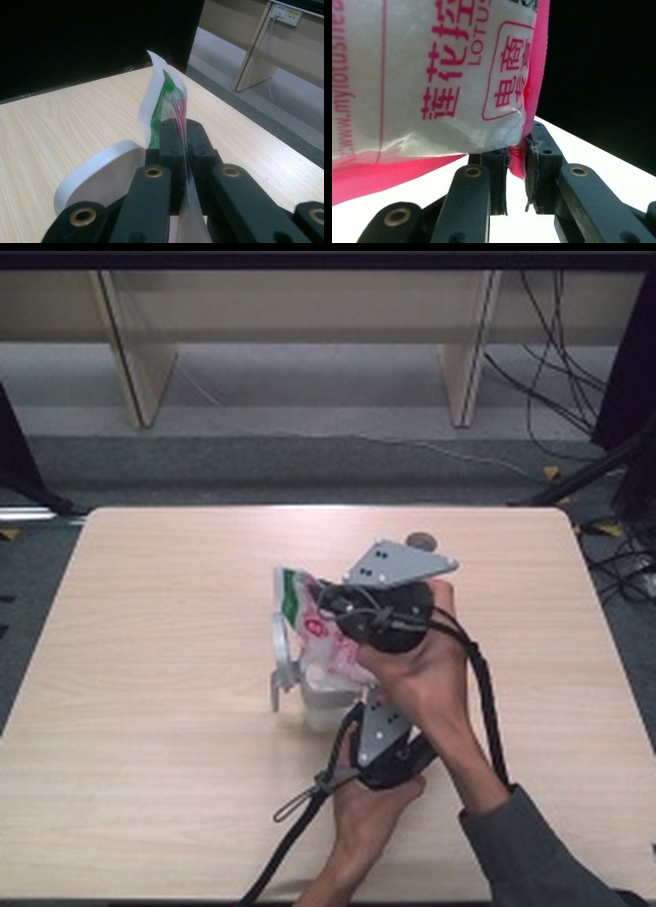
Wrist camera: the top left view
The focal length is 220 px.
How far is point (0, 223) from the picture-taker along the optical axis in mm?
264

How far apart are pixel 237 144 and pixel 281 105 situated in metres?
1.67

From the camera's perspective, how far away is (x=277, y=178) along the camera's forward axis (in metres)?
0.38

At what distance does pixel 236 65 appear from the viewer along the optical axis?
7.476ft

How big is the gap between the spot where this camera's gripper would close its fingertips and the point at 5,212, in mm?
285

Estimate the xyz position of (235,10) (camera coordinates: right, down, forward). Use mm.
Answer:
(540, -818, 1624)

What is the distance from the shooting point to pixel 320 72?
1.41 m

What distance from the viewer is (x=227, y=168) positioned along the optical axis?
0.07 metres

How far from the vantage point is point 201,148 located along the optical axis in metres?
0.08

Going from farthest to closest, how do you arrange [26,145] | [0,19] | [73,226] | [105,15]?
1. [105,15]
2. [0,19]
3. [26,145]
4. [73,226]

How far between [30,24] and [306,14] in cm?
147.3

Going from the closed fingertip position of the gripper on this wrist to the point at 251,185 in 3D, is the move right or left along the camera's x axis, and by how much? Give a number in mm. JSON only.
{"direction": "right", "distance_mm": 19}

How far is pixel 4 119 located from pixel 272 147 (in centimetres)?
51.2

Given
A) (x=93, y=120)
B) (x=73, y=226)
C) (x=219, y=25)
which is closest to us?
(x=73, y=226)

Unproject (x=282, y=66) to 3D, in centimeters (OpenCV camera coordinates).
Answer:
(85.0, -38.8, 155.6)

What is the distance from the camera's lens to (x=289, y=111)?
1.80 meters

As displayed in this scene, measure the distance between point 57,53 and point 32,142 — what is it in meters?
0.53

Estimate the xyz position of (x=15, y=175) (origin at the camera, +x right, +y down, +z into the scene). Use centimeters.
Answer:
(-21.3, 7.9, 31.4)

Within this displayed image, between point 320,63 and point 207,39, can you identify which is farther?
point 207,39

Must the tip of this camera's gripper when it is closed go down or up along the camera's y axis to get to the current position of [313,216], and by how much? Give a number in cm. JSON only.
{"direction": "down", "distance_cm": 1.7}

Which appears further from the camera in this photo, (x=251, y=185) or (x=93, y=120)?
(x=93, y=120)

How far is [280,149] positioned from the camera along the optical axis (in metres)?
0.45

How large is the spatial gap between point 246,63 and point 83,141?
63.18 inches

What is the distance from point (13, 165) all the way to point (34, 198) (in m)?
0.07

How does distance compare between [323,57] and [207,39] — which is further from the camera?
[207,39]

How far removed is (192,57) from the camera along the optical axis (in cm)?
227.1

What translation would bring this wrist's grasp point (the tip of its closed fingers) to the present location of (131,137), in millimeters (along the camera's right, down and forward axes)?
(-63, 22, 290)
